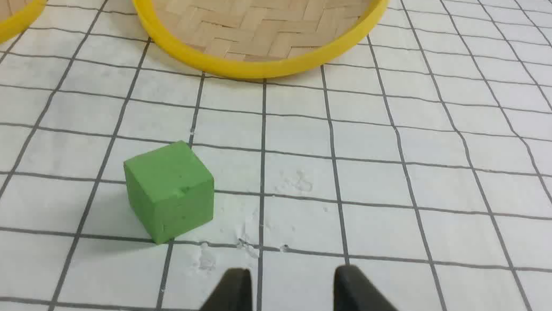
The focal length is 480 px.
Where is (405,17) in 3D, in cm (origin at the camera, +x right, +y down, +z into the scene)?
(13.1, -13.9, 49.9)

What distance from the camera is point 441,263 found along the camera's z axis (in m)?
0.27

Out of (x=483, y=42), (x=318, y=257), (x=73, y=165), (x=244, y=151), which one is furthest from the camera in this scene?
(x=483, y=42)

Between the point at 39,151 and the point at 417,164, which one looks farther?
the point at 417,164

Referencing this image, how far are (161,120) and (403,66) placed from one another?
0.22m

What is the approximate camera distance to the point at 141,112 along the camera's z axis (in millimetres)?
335

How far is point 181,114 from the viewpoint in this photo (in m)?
0.34

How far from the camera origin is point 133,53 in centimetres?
38.7

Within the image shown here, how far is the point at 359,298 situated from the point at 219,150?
9.00 inches

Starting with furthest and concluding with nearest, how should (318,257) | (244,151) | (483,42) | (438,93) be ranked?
1. (483,42)
2. (438,93)
3. (244,151)
4. (318,257)

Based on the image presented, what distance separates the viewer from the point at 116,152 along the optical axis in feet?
0.99

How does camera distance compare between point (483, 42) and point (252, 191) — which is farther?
point (483, 42)

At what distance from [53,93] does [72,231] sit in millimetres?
126

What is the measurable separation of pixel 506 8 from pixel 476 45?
0.12 meters

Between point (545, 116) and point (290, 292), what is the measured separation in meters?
0.28

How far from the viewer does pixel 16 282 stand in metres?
0.23

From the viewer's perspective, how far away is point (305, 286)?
24.7cm

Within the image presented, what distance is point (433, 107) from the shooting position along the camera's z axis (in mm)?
386

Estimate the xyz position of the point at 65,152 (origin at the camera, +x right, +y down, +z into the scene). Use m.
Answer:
(-0.129, -0.002, 0.296)

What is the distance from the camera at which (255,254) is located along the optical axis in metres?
0.26

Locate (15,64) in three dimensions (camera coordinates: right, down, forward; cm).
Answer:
(-19.0, -6.6, 35.6)

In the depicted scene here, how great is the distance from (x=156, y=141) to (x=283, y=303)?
13.9 centimetres

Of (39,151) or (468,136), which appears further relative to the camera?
(468,136)
